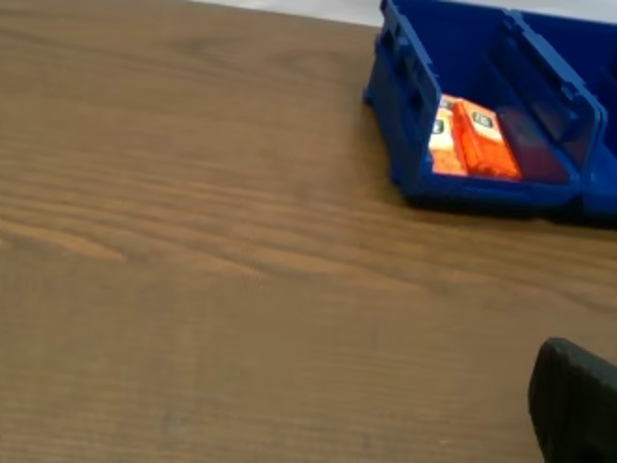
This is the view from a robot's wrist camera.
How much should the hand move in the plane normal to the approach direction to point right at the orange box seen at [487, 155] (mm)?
150 right, 103 down
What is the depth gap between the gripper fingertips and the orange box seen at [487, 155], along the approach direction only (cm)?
28.7
